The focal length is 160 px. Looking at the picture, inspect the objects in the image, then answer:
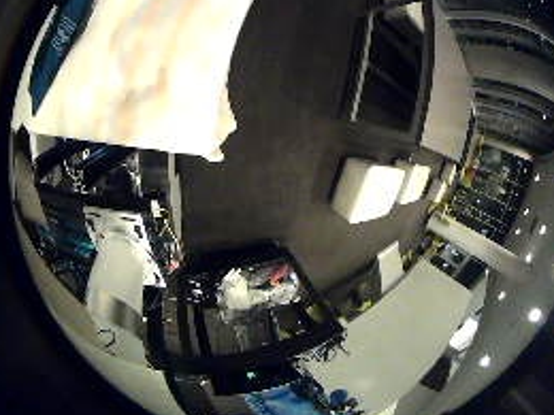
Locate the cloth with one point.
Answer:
(67,24)

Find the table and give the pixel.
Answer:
[152, 56]

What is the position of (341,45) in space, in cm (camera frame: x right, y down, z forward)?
(41.8, -106.4, 66.1)

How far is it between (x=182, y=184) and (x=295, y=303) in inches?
44.01

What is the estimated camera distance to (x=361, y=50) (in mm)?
672

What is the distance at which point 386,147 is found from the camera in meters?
1.289

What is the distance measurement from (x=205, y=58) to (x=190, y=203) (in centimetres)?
83.9

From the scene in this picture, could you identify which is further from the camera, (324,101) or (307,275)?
(307,275)

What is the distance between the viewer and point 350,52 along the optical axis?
0.699 m

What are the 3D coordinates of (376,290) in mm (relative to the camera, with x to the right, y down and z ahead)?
(1599, 1554, 2432)

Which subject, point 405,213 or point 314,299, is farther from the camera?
point 405,213

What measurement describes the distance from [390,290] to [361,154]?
254.3 centimetres

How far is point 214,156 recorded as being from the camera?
39.2 cm

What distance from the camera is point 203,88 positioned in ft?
0.657

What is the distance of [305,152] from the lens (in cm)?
99.3

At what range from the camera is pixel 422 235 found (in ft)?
11.745

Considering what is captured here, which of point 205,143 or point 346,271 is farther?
point 346,271

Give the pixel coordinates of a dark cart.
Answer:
(248, 311)

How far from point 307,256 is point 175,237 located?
120.4 cm

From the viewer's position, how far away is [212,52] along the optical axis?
0.170 metres
